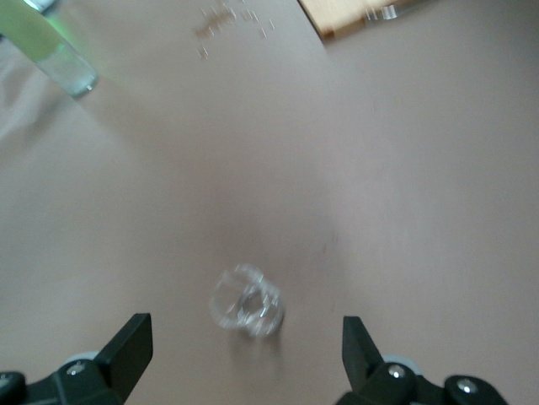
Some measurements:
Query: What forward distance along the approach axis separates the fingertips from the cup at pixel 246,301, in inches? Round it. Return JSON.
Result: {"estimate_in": 5}
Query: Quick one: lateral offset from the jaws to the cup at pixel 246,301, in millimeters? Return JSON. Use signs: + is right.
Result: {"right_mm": -12}
